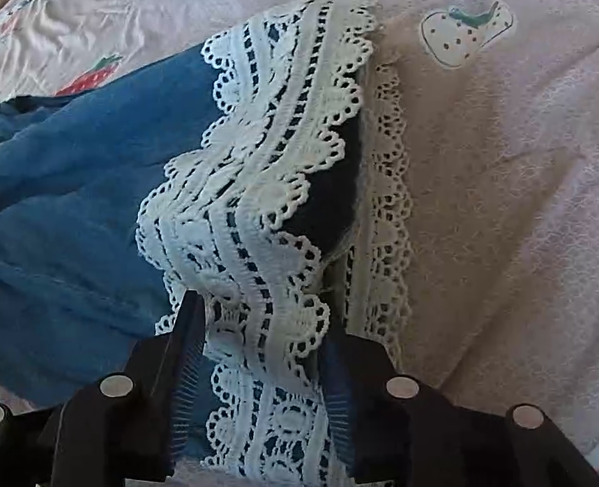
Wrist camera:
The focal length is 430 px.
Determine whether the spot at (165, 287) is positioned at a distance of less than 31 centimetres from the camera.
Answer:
yes
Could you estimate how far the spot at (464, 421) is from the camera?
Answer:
7.6 centimetres
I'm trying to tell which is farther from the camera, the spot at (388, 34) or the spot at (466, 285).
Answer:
the spot at (388, 34)
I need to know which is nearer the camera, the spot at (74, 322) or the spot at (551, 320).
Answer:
the spot at (551, 320)
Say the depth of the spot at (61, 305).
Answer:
17.6 centimetres
